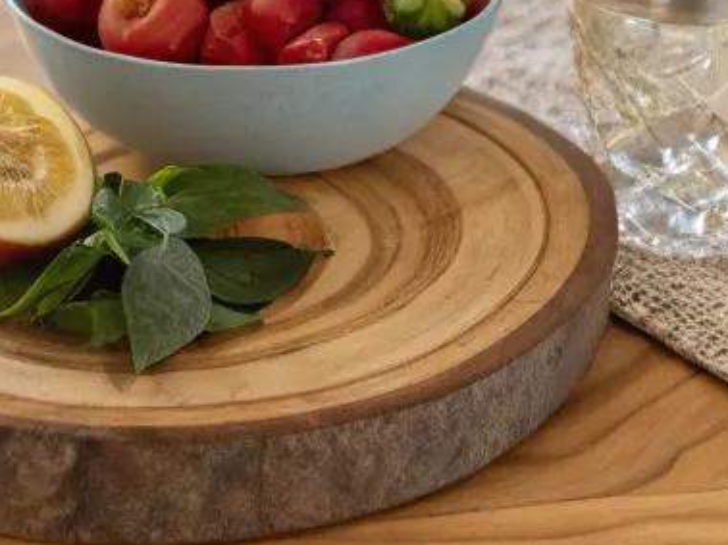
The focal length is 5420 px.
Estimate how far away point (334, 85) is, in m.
1.577
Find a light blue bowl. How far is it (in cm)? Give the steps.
Pixel: (237, 101)
Endpoints: (26, 35), (440, 112)
Apparent size = sqrt((440 - 26)^2 + (112 - 35)^2) = 421 px
Physical size: about 12.3 cm
Depth = focal length * physical size / apparent size = 5420 * 12.3 / 421 = 158.4 cm
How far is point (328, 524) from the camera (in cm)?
148.8
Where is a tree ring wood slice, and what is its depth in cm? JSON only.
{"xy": [226, 411], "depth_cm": 148.1}
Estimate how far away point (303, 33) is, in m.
1.594
